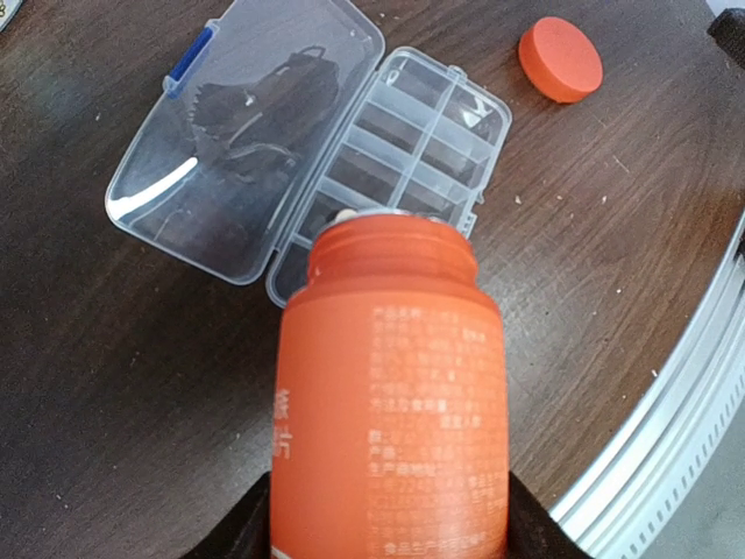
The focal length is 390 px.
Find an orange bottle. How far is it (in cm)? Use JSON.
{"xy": [391, 465], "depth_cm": 6.0}
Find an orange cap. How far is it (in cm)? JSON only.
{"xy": [560, 58], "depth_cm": 17.8}
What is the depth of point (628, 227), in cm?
20.6
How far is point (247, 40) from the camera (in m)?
0.155
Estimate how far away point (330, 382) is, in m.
0.067
